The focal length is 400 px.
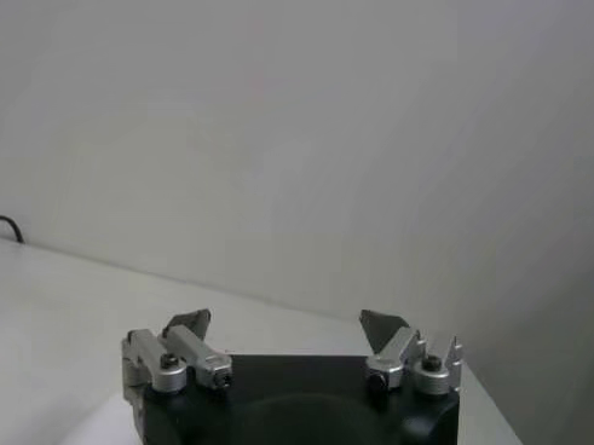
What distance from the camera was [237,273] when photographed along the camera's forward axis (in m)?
0.57

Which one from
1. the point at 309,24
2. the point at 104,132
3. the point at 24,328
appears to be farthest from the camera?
the point at 104,132

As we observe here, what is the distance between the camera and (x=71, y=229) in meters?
0.56

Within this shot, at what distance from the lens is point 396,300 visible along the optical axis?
0.57 metres

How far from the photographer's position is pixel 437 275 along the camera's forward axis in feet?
1.81

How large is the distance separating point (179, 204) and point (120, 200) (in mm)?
87

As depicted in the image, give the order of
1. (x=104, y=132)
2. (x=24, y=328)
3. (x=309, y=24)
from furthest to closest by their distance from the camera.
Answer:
(x=104, y=132), (x=309, y=24), (x=24, y=328)

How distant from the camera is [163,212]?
1.786ft

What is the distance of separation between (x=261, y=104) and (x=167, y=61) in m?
0.13

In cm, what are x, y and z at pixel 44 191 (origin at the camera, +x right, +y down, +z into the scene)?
(-36.5, -4.5, 54.3)

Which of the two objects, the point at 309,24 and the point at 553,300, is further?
the point at 553,300

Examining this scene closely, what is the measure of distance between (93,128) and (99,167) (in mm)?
53

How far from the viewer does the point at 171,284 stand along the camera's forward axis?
0.55 metres

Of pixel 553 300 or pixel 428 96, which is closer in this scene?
pixel 428 96

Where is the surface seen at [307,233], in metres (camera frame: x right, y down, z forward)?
(0.014, 0.016, 0.544)

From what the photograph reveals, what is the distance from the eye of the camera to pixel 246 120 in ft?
1.67

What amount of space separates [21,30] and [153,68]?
18.7 cm

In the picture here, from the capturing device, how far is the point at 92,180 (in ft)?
1.76

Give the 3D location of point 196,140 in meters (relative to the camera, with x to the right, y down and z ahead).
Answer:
(-0.134, -0.108, 0.518)

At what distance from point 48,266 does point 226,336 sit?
0.27 m

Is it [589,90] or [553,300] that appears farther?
[553,300]

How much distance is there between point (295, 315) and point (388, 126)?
0.922 ft

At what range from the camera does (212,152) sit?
521mm
